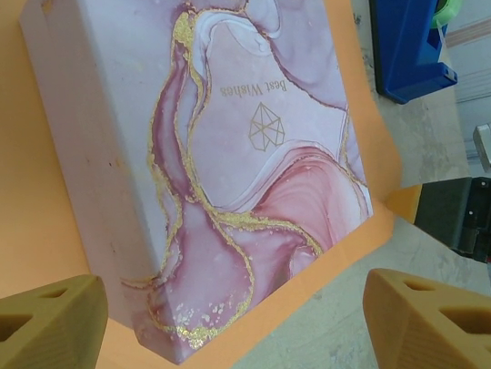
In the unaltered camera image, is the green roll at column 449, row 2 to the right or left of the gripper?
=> right
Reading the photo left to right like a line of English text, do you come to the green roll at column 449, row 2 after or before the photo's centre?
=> after
